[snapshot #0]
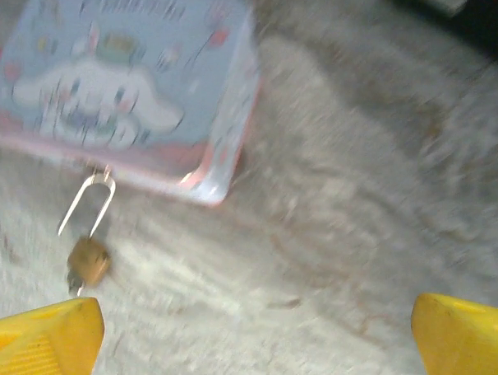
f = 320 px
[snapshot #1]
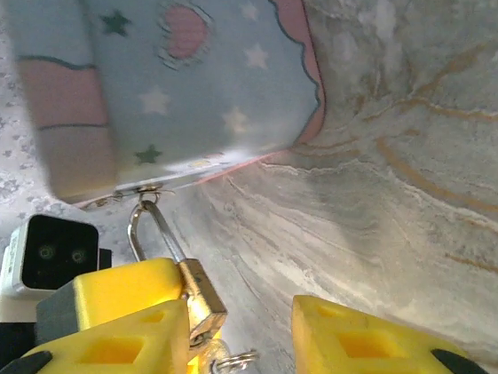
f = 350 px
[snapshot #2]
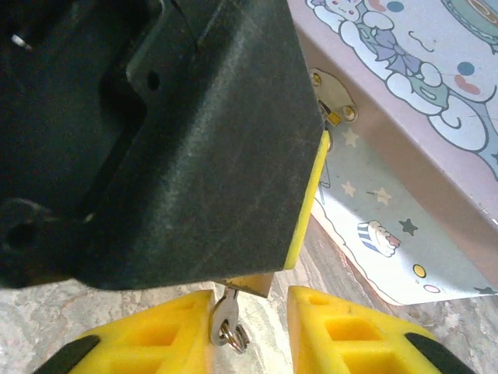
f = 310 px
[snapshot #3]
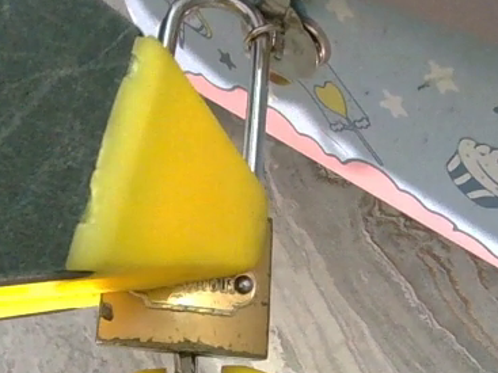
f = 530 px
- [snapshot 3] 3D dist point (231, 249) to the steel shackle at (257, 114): 32 mm
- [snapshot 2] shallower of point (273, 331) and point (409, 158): point (409, 158)
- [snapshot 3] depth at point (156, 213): 72 mm
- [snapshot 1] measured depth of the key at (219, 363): 117 mm
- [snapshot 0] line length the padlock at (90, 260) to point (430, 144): 269 mm
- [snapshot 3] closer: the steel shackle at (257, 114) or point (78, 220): point (78, 220)
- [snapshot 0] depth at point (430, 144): 234 mm
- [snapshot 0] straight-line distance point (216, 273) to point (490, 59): 266 mm
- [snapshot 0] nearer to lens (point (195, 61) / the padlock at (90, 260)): point (195, 61)
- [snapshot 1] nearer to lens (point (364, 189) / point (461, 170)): point (461, 170)
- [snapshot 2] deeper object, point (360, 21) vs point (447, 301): point (447, 301)
